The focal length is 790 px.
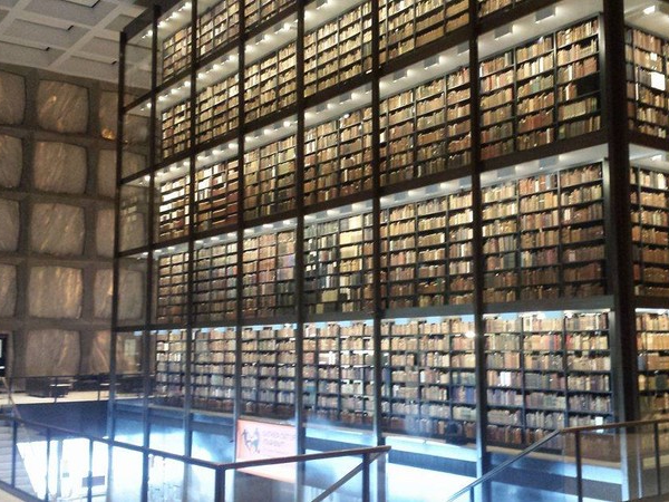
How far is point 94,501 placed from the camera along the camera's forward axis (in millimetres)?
5226

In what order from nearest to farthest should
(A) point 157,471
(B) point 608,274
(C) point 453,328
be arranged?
1. (A) point 157,471
2. (B) point 608,274
3. (C) point 453,328

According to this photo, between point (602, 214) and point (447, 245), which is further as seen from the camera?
point (447, 245)

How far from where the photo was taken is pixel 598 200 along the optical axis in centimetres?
740

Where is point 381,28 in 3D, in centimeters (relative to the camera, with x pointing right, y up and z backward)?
(59, 274, -977)

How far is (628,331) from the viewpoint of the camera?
675cm

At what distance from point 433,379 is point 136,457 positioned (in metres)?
4.79

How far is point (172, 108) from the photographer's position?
15.4 meters

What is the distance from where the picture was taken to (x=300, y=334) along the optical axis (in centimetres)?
1080

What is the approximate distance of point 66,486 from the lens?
5.58 metres

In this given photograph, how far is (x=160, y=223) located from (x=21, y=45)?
6282 millimetres

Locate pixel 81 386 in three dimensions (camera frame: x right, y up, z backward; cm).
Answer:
(-515, -277, -1653)

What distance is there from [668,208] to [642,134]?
108cm

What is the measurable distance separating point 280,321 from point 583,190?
5.22 meters

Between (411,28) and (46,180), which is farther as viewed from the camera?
(46,180)

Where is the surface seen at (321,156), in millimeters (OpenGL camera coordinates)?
(-176, 1309, -11058)

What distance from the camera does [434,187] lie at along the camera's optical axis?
8.90 meters

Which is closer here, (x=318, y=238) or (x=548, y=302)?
(x=548, y=302)

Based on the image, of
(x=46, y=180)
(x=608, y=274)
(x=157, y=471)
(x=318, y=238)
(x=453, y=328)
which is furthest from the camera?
(x=46, y=180)

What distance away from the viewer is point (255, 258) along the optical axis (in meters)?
12.5

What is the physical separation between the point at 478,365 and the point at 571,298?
1305 mm

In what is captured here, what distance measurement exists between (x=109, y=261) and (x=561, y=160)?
49.9 ft

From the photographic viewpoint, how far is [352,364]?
10299 millimetres
